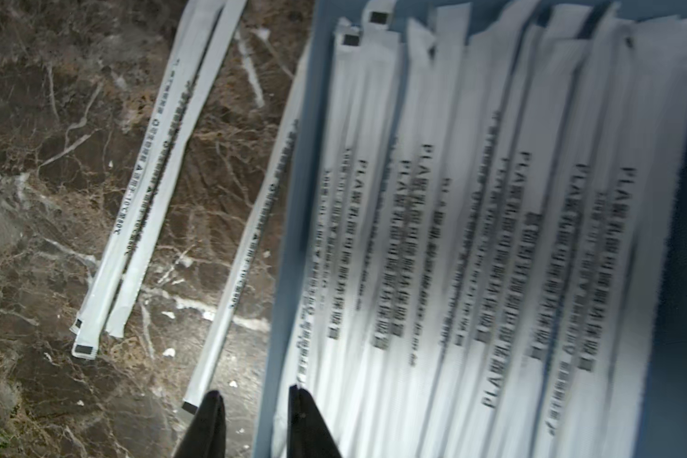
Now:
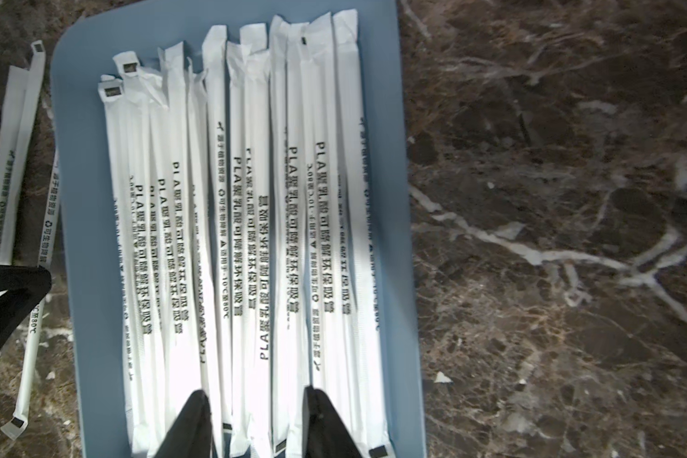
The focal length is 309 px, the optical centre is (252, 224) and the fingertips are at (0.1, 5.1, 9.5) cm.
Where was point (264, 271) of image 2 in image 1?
[513, 303]
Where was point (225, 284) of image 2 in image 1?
[452, 305]
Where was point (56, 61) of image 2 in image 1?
out of view
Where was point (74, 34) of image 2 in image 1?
out of view
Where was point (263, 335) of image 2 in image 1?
[494, 377]
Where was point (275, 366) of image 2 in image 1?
[499, 417]
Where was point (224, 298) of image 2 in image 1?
[446, 321]
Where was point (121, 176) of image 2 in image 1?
[341, 144]
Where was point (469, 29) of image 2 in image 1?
out of view
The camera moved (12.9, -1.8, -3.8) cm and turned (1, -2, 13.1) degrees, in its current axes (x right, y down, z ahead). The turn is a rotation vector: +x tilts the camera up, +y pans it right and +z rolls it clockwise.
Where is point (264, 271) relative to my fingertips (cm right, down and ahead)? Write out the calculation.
Same point in image 1: (513, 303)
Lens distortion: small
Without the rotation = (513, 303) rotated by (-1, 2, -13.1) degrees = (545, 247)
Disparity in x = 545 - 264 = 281 px
Pixels from centre = 545 - 252 = 293 px
Depth = (focal length · move right - pixels from centre · move ahead) / disparity = (309 · 12.9 - 293 · (-3.8)) / 281 = (3986.1 - (-1113.4)) / 281 = 5099.5 / 281 = 18.1 cm
Right of the camera ≈ 0.7 cm
Down from the camera ≈ 2.5 cm
From the fingertips = (right, down, depth) - fingertips = (0.7, 2.5, 18.1) - (0.1, 5.1, 9.5) = (0.6, -2.6, 8.6) cm
Between the fingers? no
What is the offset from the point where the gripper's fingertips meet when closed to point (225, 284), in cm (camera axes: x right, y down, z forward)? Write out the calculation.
Same point in image 1: (452, 305)
Lens distortion: small
Without the rotation = (452, 305) rotated by (-1, 2, -13.1) degrees = (483, 263)
Disparity in x = 483 - 225 = 258 px
Pixels from centre = 483 - 252 = 231 px
Depth = (focal length · move right - pixels from centre · move ahead) / disparity = (309 · 12.9 - 231 · (-3.8)) / 258 = (3986.1 - (-877.8)) / 258 = 4863.9 / 258 = 18.9 cm
Right of the camera ≈ -1.7 cm
Down from the camera ≈ 3.4 cm
From the fingertips = (right, down, depth) - fingertips = (-1.7, 3.4, 18.9) - (0.1, 5.1, 9.5) = (-1.8, -1.7, 9.4) cm
Between the fingers? no
